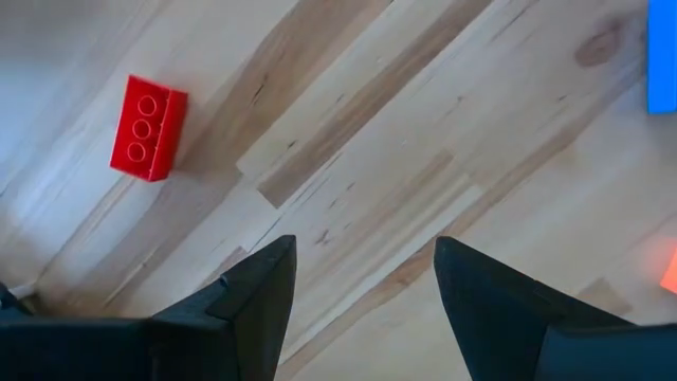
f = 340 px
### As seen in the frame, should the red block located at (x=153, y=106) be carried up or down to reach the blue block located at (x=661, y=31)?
up

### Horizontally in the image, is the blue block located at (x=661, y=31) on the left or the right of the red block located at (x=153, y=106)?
right

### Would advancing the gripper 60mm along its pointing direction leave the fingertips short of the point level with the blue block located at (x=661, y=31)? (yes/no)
yes

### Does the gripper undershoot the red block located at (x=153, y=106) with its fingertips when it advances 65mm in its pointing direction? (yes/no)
yes

